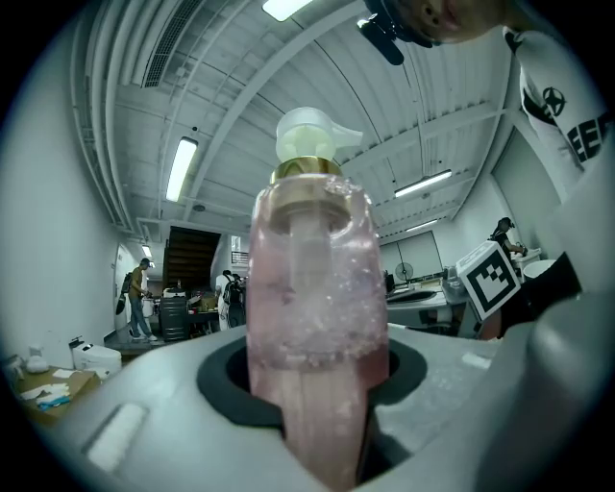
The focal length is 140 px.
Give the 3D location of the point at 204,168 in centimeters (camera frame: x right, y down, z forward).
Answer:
(-130.9, -98.7, 142.8)

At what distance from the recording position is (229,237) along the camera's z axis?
3381mm

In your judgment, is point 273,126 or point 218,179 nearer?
point 273,126

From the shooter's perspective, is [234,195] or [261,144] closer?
[261,144]

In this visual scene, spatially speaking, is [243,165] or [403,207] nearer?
[243,165]

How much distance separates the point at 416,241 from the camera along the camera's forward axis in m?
5.13

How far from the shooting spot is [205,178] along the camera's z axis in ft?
5.79

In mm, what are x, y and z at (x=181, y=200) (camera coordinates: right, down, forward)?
(-2331, -871, 2047)

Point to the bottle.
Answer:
[312,288]

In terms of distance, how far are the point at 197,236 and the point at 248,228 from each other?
1.31m

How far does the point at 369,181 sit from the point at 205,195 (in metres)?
2.98

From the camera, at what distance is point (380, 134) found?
1510 millimetres

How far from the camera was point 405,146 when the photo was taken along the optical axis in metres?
1.53

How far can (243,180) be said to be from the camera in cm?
202.6

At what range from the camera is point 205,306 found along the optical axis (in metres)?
2.31

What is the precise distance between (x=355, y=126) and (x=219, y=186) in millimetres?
2149

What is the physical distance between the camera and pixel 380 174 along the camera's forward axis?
90.94 inches

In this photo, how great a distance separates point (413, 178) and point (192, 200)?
4.00 m
